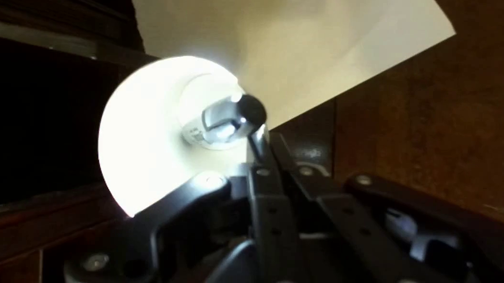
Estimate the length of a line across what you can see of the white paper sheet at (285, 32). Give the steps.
Real size: about 32.6 cm
Opposite edges: (140, 32), (453, 32)
Size in the image = 453 - 140 = 313 px
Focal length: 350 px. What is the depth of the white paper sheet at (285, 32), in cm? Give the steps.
Depth = focal length * real size / size in the image = 350 * 32.6 / 313 = 36.5 cm
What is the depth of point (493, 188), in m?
0.30
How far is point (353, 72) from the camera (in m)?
0.34
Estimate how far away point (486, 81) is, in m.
0.30
